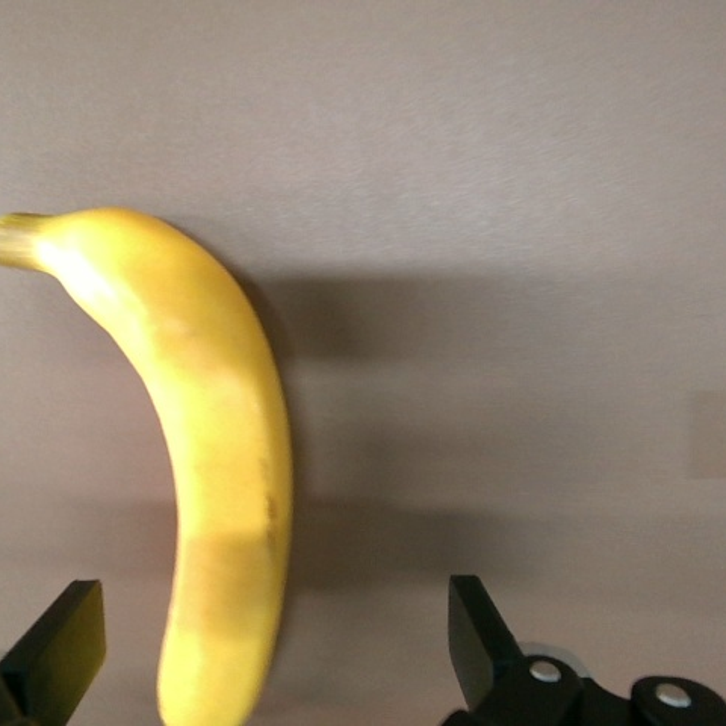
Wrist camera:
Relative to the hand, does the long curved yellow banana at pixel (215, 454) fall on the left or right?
left
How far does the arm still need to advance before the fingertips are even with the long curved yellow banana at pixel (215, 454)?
1 cm
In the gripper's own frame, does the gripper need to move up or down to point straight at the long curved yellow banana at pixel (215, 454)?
up
